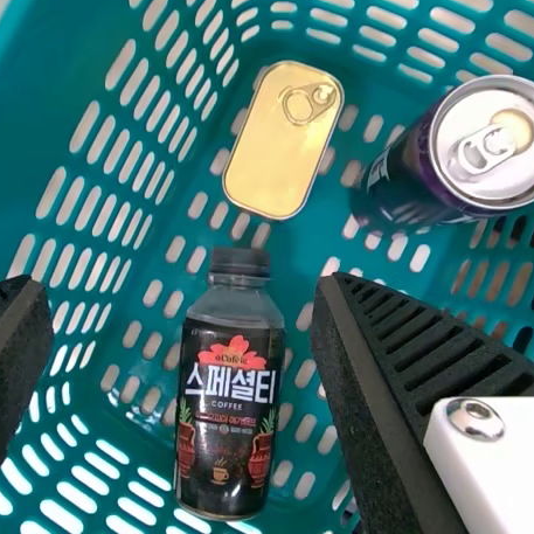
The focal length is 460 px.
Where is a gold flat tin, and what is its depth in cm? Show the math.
Position in the image: (283, 140)
Edges: (255, 214), (309, 66)
Apparent size = √((309 − 255)² + (214 − 66)²) = 158 px
Actual size ≈ 10.2 cm
Depth = focal length × actual size ÷ apparent size = 460 × 10.2 ÷ 158 = 29.7 cm
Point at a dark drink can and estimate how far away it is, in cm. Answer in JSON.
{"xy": [471, 161], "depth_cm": 18.4}
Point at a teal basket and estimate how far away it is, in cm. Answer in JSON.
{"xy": [74, 61], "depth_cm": 17.9}
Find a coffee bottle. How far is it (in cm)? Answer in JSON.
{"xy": [229, 411], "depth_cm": 26.6}
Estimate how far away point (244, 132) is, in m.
0.297
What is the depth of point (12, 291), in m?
0.110
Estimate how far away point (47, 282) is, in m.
0.238
